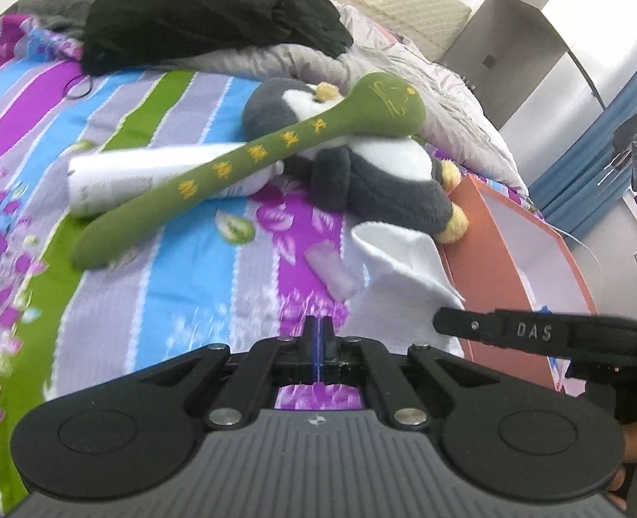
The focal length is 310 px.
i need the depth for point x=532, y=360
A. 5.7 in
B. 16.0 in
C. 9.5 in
C
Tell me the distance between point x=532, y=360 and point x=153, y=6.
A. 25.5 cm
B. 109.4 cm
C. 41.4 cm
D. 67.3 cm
D
